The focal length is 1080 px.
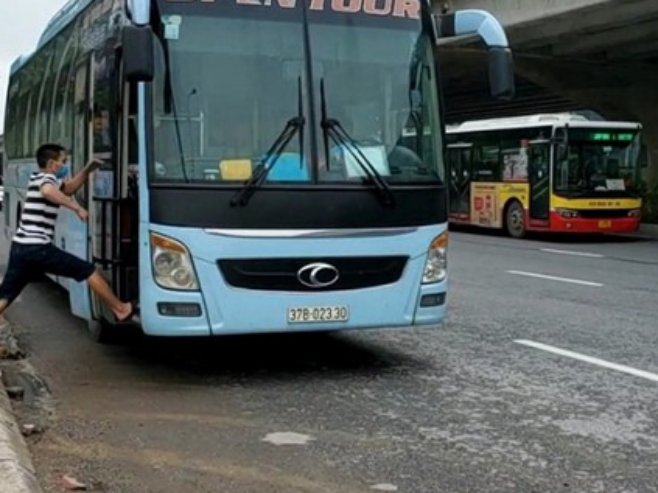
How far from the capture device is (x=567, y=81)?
3137cm

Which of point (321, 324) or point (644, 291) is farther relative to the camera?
point (644, 291)

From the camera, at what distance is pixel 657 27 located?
24837mm

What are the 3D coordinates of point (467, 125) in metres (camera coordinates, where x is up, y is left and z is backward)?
(3.29, -3.74, -29.12)

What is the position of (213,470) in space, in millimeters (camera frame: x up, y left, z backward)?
(-1184, 610, -5741)

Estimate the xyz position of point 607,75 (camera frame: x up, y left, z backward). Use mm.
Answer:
(5121, -8321, -32188)

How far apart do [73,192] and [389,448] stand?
390cm

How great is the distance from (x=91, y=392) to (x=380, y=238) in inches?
92.4

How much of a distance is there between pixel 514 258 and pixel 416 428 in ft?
42.5

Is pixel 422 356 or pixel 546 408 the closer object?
pixel 546 408

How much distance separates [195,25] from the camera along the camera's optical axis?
7624 millimetres

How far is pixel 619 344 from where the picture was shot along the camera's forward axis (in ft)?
31.4

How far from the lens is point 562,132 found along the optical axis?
81.4 feet

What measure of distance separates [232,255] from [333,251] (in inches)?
29.0

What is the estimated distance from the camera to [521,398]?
7.38 meters

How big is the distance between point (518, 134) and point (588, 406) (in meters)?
19.8

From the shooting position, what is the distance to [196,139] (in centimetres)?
753

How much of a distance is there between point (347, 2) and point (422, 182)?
145cm

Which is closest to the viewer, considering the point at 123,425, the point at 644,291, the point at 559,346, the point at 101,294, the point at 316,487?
the point at 316,487

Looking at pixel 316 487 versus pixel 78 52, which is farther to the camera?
pixel 78 52

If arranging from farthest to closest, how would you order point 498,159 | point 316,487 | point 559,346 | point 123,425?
1. point 498,159
2. point 559,346
3. point 123,425
4. point 316,487

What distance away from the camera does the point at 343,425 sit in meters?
6.67

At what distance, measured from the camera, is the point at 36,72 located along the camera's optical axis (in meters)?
13.6
